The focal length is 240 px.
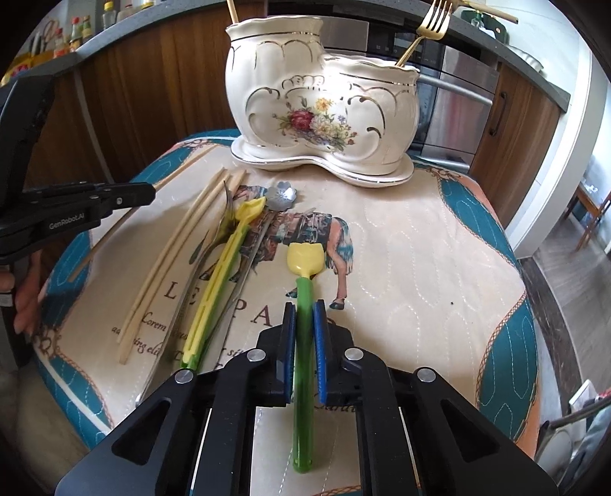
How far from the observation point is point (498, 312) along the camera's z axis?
12.1 centimetres

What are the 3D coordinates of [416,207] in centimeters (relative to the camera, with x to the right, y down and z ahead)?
(9.9, -4.0, 19.1)

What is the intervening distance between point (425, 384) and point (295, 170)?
213mm

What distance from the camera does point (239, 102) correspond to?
6.31 inches

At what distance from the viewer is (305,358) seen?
0.105 metres

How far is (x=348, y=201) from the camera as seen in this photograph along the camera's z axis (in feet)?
0.638

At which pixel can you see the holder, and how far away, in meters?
(320, 95), 0.148 meters

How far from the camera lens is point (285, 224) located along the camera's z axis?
178mm

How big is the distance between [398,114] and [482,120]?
1.919ft

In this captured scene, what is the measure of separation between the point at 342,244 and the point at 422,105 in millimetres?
503

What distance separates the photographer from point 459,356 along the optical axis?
0.105 m

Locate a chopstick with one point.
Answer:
(231, 12)

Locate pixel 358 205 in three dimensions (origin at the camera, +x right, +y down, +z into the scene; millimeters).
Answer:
(44, -39, 192)

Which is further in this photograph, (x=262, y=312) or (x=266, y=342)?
(x=262, y=312)

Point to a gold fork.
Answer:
(433, 19)

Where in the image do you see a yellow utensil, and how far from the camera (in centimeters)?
(217, 289), 13.1 centimeters

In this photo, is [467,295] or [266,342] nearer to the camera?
[266,342]

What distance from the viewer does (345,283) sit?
143 millimetres

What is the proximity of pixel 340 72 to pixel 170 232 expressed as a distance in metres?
0.181

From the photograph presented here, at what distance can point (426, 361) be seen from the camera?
10.6 centimetres

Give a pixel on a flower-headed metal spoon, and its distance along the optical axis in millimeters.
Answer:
[281, 195], 192 millimeters
